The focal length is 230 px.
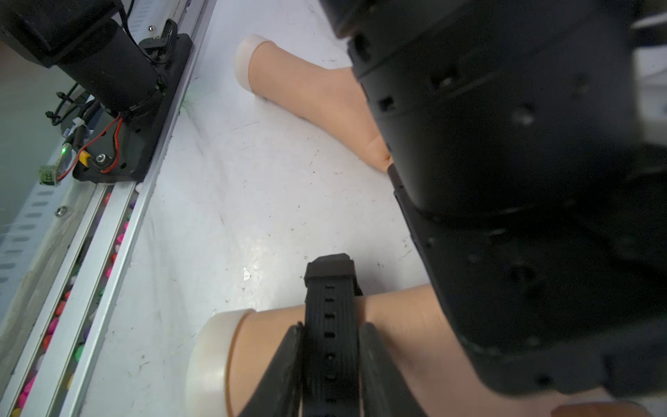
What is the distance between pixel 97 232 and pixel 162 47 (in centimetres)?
21.4

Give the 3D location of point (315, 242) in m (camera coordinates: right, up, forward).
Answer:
(-0.010, -0.027, 0.178)

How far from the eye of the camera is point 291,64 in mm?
204

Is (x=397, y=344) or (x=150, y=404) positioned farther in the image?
(x=150, y=404)

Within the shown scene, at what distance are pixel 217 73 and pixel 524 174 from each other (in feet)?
1.04

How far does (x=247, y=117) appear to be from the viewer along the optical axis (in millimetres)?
240

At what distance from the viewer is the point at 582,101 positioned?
0.145 feet

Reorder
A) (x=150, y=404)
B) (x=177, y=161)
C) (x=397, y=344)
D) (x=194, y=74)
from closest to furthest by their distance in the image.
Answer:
(x=397, y=344), (x=150, y=404), (x=177, y=161), (x=194, y=74)

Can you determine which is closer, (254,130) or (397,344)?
(397,344)

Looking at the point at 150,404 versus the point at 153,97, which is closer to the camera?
the point at 150,404

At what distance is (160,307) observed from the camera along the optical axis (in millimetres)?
172

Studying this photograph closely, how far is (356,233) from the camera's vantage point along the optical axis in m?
0.18

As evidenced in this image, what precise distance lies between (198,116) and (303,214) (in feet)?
0.54

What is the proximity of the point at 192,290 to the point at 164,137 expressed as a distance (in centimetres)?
16.1

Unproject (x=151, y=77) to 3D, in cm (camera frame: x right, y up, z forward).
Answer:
(-18.7, 12.4, 24.4)

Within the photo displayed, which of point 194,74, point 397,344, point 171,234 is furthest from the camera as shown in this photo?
point 194,74

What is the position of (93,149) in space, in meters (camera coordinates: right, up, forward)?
(-0.236, 0.051, 0.233)

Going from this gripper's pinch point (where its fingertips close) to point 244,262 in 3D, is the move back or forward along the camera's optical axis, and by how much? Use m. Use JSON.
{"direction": "forward", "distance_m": 0.083}

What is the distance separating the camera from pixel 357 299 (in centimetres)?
11.2

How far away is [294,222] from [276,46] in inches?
5.90

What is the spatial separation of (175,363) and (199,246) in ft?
0.25

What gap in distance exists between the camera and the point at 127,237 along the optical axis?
0.662ft

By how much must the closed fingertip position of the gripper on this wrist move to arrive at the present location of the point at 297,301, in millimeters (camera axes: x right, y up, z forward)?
(-23, -12, 67)

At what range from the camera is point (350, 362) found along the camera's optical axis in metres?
0.09

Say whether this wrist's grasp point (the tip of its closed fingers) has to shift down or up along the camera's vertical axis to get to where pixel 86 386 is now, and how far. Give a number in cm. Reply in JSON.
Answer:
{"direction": "down", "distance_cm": 6.4}

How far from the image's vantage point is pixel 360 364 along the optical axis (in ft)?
0.27

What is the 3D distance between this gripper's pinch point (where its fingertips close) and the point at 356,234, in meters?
0.09
